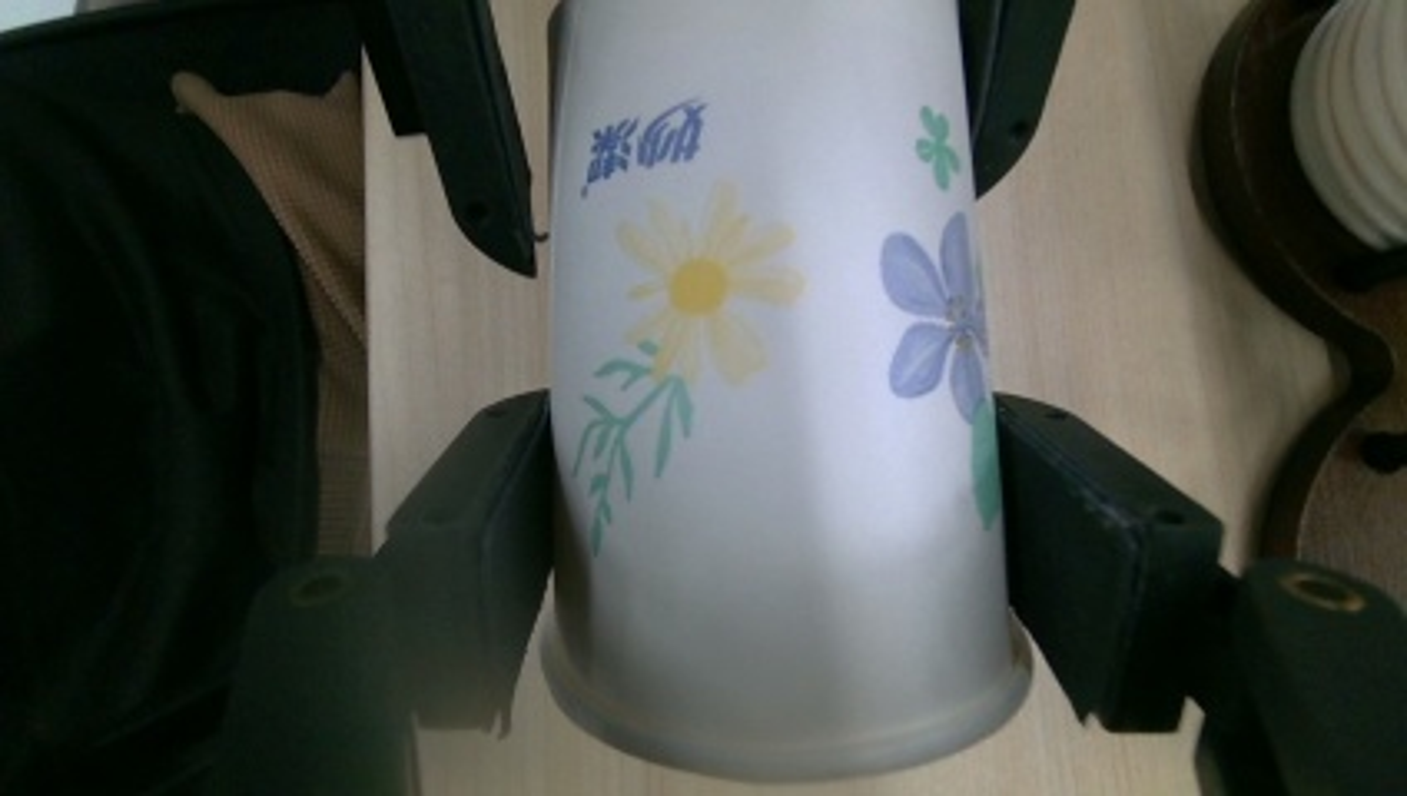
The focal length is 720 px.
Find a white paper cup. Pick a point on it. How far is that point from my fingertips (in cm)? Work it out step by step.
Where the fingertips would meet: pixel (759, 439), depth ≈ 11.2 cm
White paper cup: pixel (784, 641), depth ≈ 6.0 cm
Forward = object depth − fingertip depth = 6.0 − 11.2 = -5.2 cm
Right of the fingertips ≈ -0.2 cm
Down from the fingertips ≈ 1.4 cm
Straight-line distance = √(forward² + right² + down²) = √((-5.2)² + (-0.2)² + 1.4²) = 5.4 cm
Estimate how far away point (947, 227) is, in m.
0.068
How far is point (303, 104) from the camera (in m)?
0.262
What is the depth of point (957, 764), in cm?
15.3
